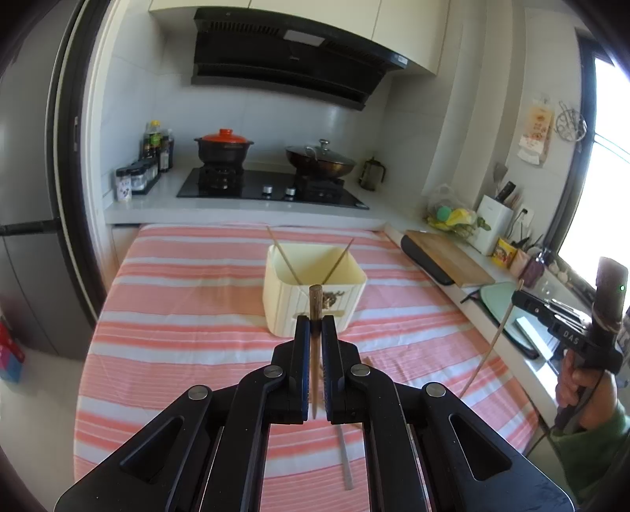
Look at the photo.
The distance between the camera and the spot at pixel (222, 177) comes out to 864 mm.
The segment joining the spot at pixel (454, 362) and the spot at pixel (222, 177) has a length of 960 mm.
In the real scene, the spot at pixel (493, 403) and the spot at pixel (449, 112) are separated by 1095 mm, point to point.
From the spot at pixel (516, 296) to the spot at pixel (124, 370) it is 549 mm.
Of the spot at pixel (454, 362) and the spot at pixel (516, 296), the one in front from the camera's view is the spot at pixel (516, 296).
